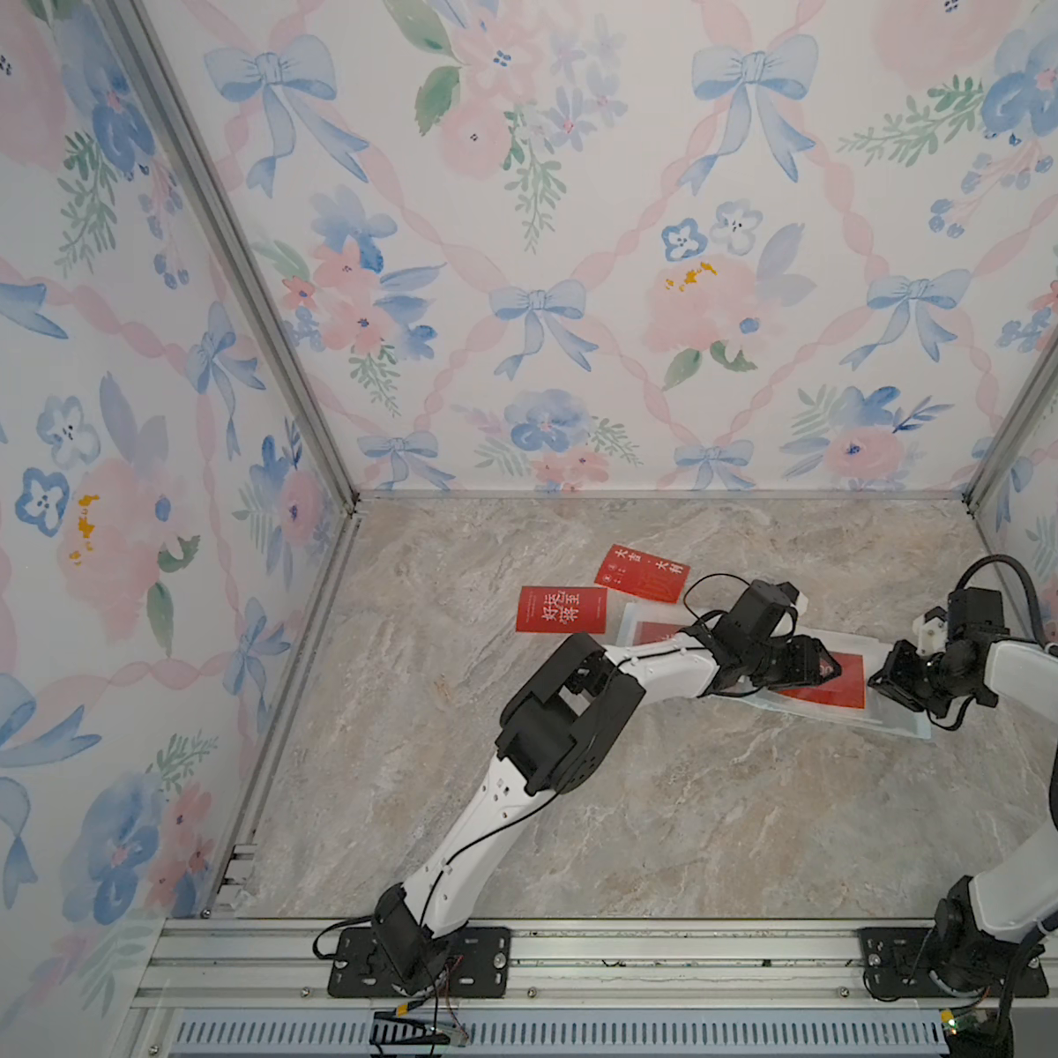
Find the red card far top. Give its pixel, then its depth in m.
(622, 569), 1.115 m
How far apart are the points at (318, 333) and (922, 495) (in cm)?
109.0
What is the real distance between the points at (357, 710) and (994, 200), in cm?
111.6
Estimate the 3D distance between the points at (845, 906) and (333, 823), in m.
0.66
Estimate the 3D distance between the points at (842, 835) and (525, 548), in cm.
66.5
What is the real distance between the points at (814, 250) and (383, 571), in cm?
83.7
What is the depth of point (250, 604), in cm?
95.8
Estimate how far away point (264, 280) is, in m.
0.94
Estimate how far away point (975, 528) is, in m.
1.24
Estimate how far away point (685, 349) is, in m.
1.04
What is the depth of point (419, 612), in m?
1.06
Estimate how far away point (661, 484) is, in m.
1.25
